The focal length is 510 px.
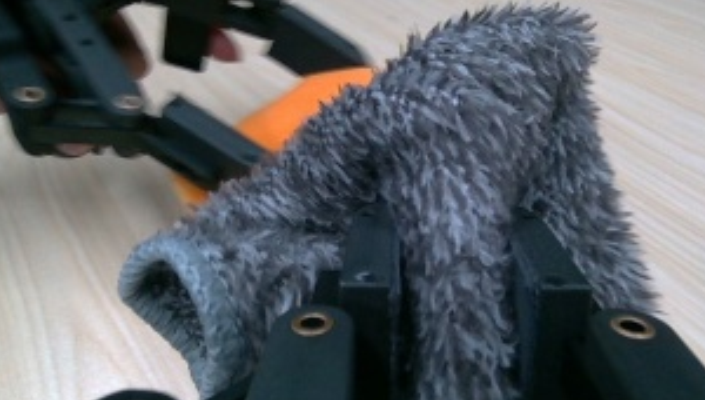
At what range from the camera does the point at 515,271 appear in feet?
0.255

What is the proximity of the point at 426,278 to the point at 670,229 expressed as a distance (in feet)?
0.662

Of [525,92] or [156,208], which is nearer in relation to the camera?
[525,92]

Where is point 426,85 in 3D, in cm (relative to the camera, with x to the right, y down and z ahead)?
(1.3, -2.0, 8.7)

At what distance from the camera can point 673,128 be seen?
10.99 inches

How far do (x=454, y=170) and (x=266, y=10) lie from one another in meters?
0.136

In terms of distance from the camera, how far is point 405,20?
0.400m

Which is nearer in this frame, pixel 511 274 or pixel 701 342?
pixel 511 274

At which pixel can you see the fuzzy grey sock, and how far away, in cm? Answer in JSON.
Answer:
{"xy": [447, 158], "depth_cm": 8.4}

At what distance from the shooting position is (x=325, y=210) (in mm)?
94

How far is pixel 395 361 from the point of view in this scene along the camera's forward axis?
0.076 metres

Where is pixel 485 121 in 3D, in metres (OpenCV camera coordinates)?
(0.022, -0.013, 0.084)

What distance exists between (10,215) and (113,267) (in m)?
0.077

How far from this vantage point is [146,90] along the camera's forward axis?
353 millimetres

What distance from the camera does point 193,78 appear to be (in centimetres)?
36.0

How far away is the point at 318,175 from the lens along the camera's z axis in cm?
9.3

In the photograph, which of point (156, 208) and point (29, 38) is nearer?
point (29, 38)

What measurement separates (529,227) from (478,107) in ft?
0.073
